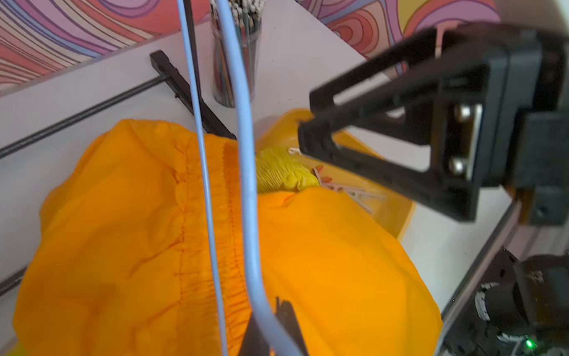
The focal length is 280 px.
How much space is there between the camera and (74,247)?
0.228 m

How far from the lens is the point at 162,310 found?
199mm

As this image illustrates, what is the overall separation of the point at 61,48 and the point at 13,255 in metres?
0.366

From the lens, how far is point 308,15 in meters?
0.720

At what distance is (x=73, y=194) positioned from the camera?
0.243m

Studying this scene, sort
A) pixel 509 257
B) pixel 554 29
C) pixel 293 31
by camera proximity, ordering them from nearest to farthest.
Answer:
pixel 554 29 → pixel 509 257 → pixel 293 31

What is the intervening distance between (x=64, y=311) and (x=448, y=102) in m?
0.273

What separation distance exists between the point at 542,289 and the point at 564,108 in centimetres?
34.4

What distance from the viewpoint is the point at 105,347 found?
0.191 metres

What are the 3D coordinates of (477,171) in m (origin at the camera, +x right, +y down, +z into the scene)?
(0.077, -0.003, 0.117)

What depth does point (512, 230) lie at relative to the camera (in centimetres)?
52.5

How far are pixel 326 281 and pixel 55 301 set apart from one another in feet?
0.747

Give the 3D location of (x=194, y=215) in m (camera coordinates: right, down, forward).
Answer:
(-0.076, 0.029, 0.235)

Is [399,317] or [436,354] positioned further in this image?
[436,354]

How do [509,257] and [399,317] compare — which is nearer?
[399,317]

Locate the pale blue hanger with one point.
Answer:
[243, 153]

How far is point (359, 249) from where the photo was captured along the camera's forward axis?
31.2 centimetres

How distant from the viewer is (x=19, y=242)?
0.365 metres
